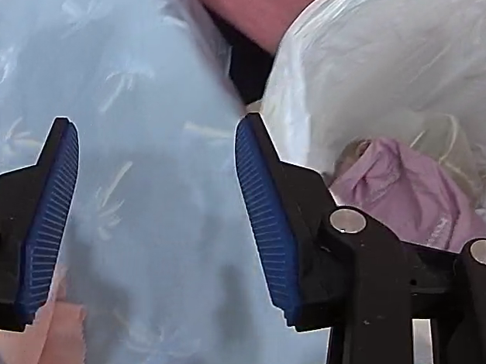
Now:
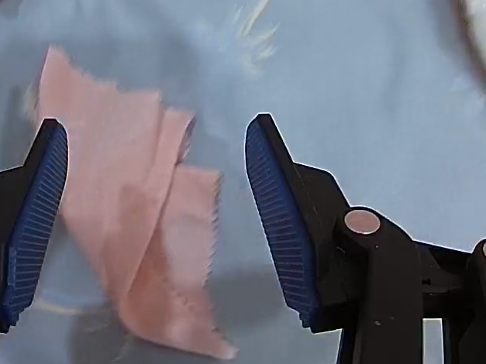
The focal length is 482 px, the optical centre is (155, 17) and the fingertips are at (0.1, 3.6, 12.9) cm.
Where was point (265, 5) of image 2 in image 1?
[117, 183]
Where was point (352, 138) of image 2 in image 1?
[176, 286]
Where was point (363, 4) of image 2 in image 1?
[189, 176]
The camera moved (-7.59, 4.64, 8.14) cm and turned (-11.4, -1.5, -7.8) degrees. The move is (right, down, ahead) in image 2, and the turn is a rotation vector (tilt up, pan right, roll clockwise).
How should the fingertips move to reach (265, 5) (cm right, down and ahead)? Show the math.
Match in image 1: (117, 183)
Lens distortion: small
Without the rotation = (117, 183) rotated by (11.4, 1.5, 7.8) degrees = (116, 76)
Shift in x = 116 - 265 = -149 px
Pixels from centre = 116 - 155 = -39 px
Depth = (focal length × move right - pixels from centre × move ahead) / shift = (482 × (-7.59) - (-39) × 8.14) / (-149) = (-3658.38 - (-317.46)) / (-149) = -3340.92 / (-149) = 22.4 cm
Right of the camera = (x - centre x) × depth / focal length = (265 - 155) × 22.4 / 482 = 5.1 cm
Down from the camera = (y - centre y) × depth / focal length = (5 - 17) × 22.4 / 482 = -0.6 cm
Offset = (right, down, depth) - fingertips = (5.1, -0.6, 22.4) - (0.1, 3.6, 12.9) = (5.0, -4.2, 9.5) cm
Would the fingertips close on that exact spot? no
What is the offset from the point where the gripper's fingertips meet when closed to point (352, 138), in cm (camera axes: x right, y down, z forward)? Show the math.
Match in image 1: (176, 286)
Lens distortion: too large to triangulate
Depth ≈ 17.1 cm
Right of the camera ≈ 7.6 cm
Down from the camera ≈ 4.7 cm
Offset = (right, down, depth) - fingertips = (7.6, 4.7, 17.1) - (0.1, 3.6, 12.9) = (7.5, 1.1, 4.2) cm
Would the fingertips close on that exact spot? no
